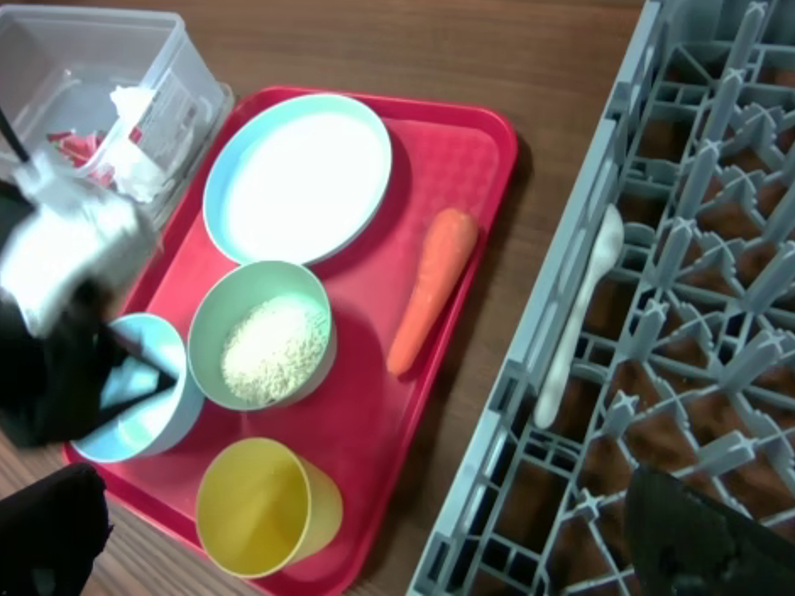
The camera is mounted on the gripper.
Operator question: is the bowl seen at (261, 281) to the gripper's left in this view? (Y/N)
Y
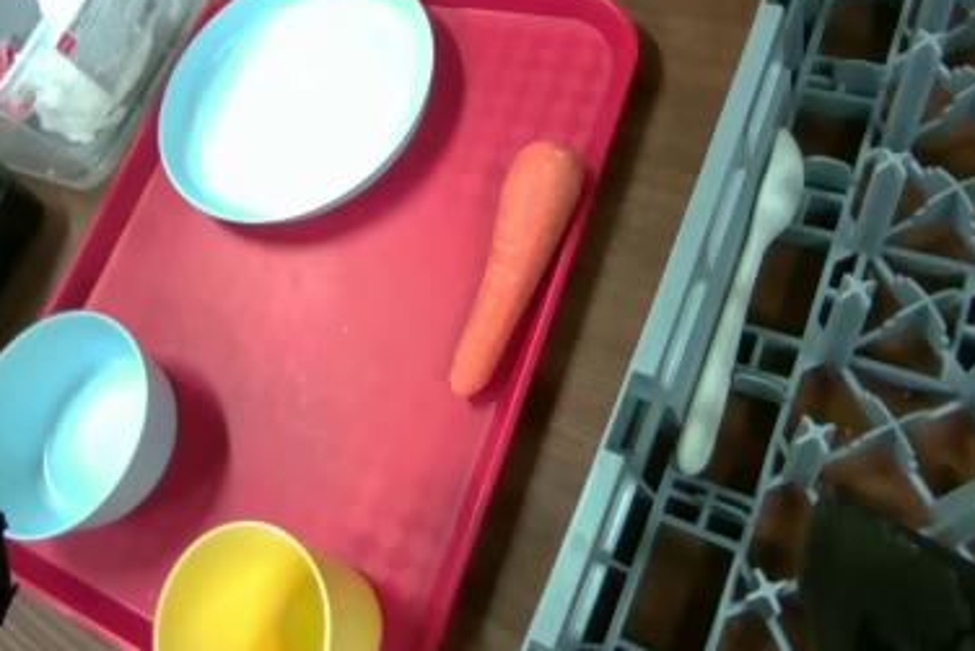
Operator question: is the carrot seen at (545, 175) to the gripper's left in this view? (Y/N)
N
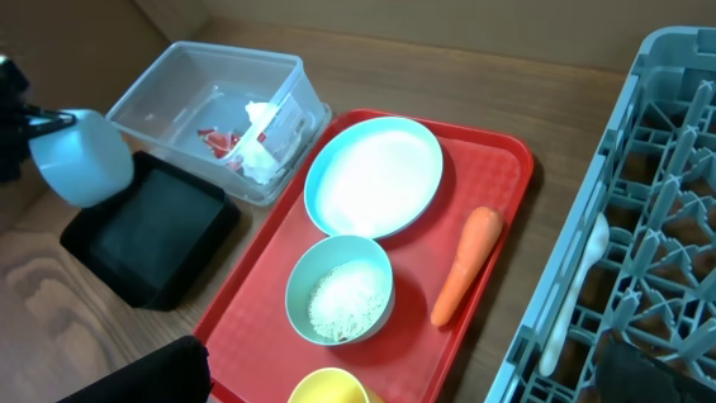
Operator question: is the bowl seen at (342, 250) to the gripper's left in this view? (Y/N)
Y
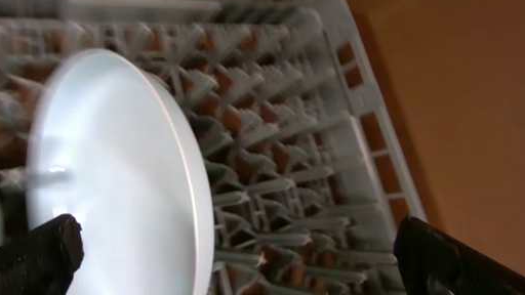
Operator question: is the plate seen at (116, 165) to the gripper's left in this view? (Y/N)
Y
